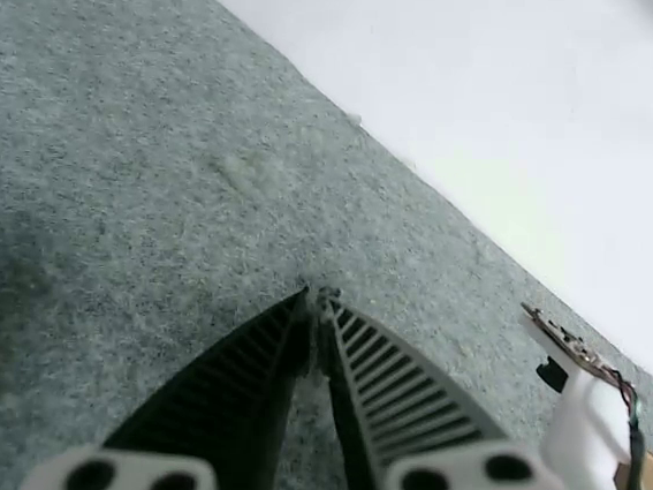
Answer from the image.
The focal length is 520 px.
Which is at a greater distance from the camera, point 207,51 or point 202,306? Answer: Point 207,51.
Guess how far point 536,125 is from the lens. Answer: 41.3cm.
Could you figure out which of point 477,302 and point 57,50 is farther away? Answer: Point 477,302.
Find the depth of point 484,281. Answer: 41.7cm.
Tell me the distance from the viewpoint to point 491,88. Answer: 40.5cm.
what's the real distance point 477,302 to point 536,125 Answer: 14.9cm.
